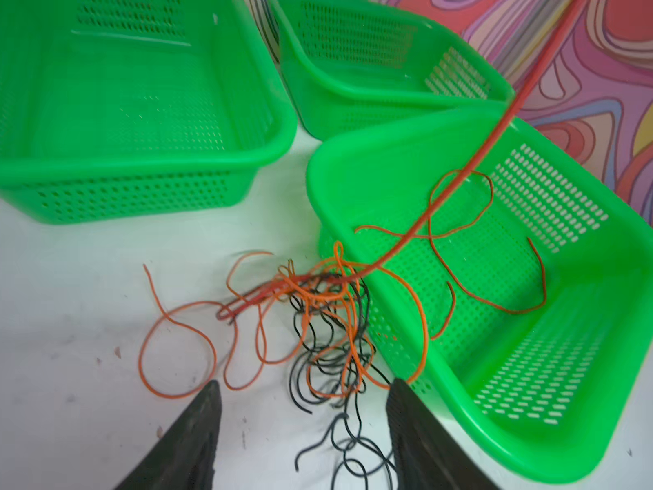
The spot at pixel (465, 260) appears at a camera distance of 35.6 cm.
The camera sees the spot at pixel (483, 230) at a depth of 40.2 cm.
A string stretched from the spot at pixel (52, 313) to the spot at pixel (201, 91) would measure 30.5 cm.
Of the two, the spot at pixel (504, 297) and the spot at pixel (245, 219), the one nearest the camera is the spot at pixel (245, 219).
